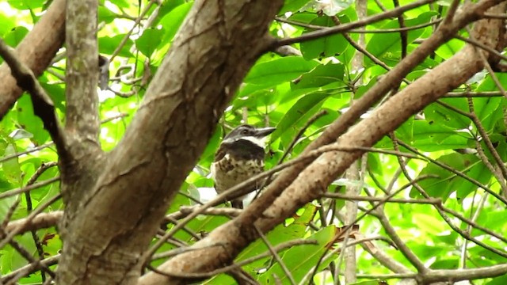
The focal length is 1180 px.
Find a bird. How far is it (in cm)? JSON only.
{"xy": [239, 158], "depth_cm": 138.0}
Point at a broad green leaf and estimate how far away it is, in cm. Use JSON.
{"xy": [451, 178], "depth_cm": 127.4}
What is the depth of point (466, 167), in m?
1.269
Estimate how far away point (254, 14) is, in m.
0.804
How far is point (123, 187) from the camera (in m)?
0.827
